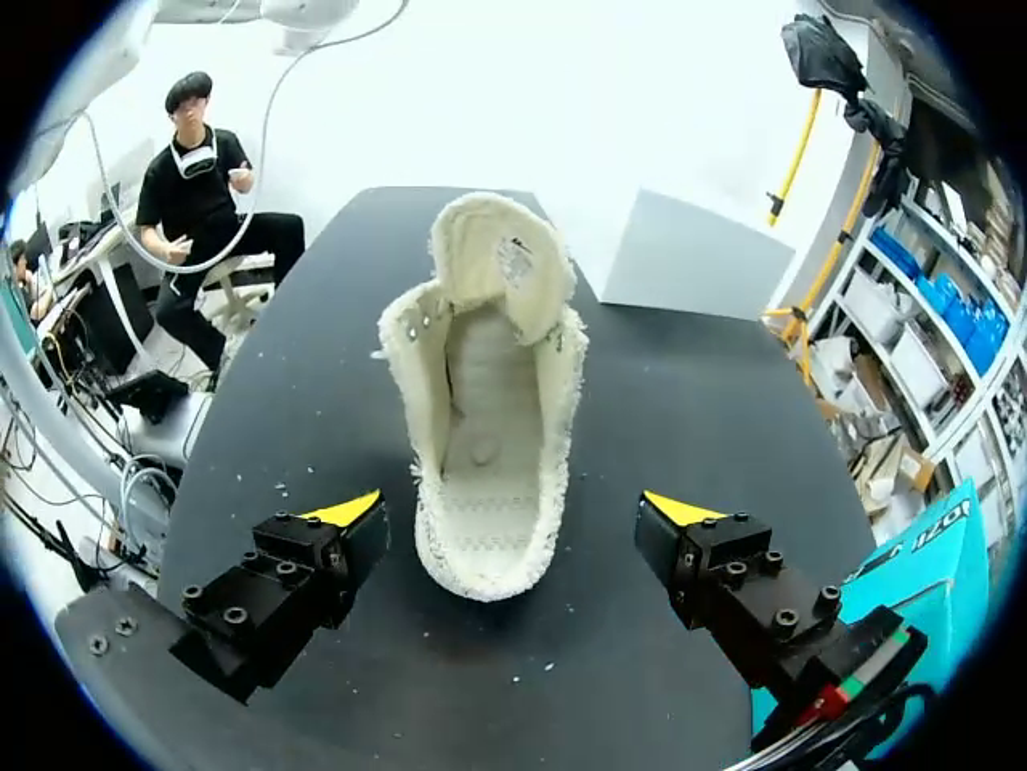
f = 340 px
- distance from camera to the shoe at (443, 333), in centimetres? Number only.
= 21.3
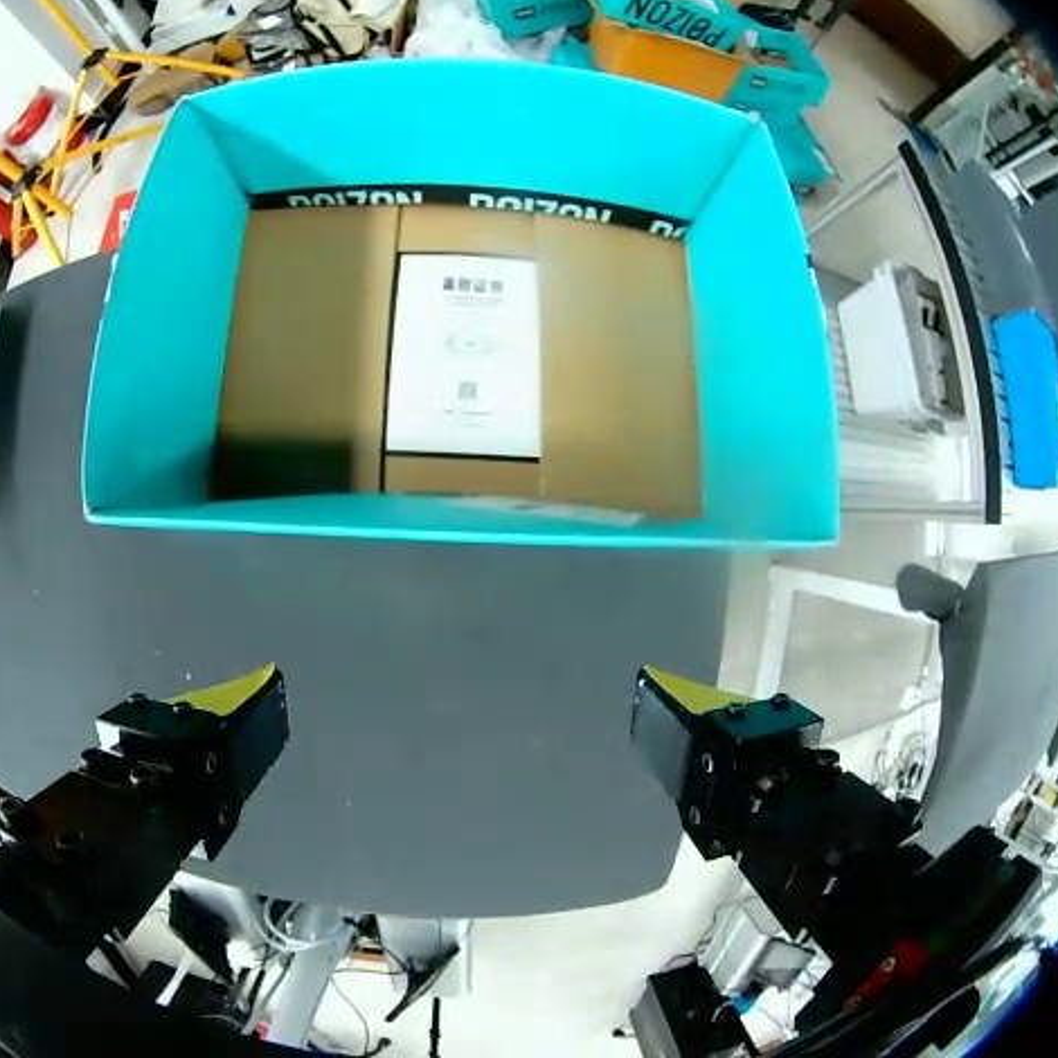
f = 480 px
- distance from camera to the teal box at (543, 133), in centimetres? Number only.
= 24.6
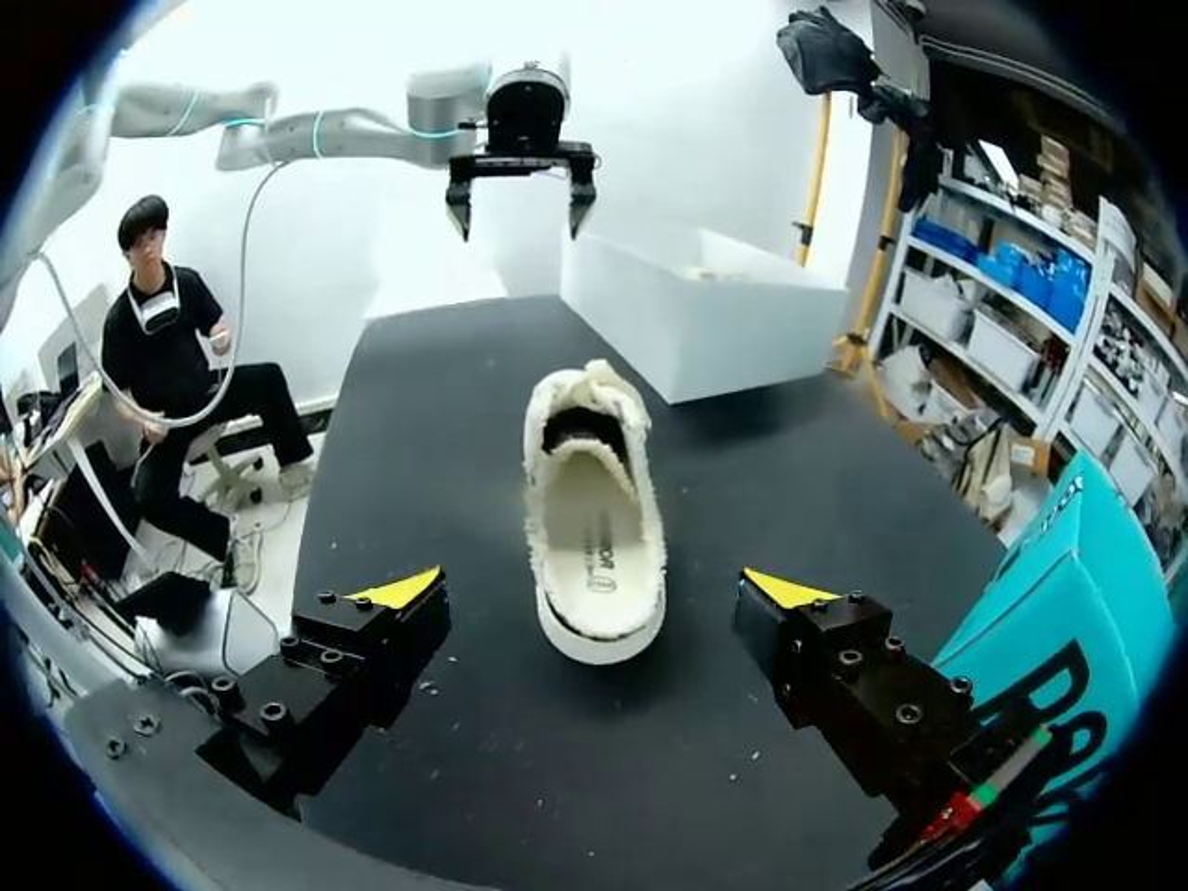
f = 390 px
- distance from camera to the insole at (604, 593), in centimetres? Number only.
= 19.8
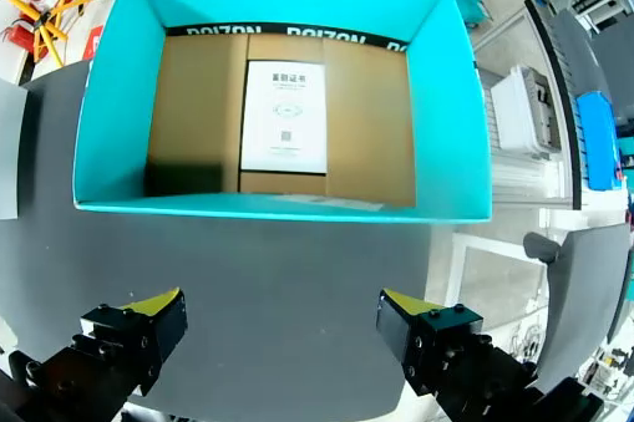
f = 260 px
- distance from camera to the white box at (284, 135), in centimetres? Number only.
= 34.6
